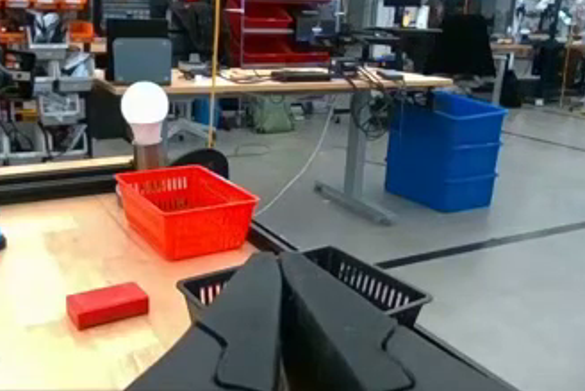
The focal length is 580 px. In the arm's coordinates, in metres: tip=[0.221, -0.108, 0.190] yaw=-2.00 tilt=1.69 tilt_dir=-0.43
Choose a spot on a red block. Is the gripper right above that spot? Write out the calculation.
Red block: pixel (95, 307)
Spot straight below the gripper: below the image
Error right in the image ≈ -0.103 m
Error up in the image ≈ 0.324 m
Image right, in the arm's axes = (cos(yaw), sin(yaw)) = (cos(-2.00), sin(-2.00)) = (-0.416, -0.909)
Image up, in the arm's axes = (-sin(yaw), cos(yaw)) = (0.909, -0.416)
Move = error right * image right + error up * image up = -0.103 * (-0.416, -0.909) + 0.324 * (0.909, -0.416) = (0.337, -0.041) m
Target = tip + move = (0.221, -0.108) + (0.337, -0.041) = (0.558, -0.149) m
Distance to move = sqrt(0.337^2 + (-0.041)^2) = 0.339 m
Lined up (within 0.02 m)? 0.339 >= 0.02, so no
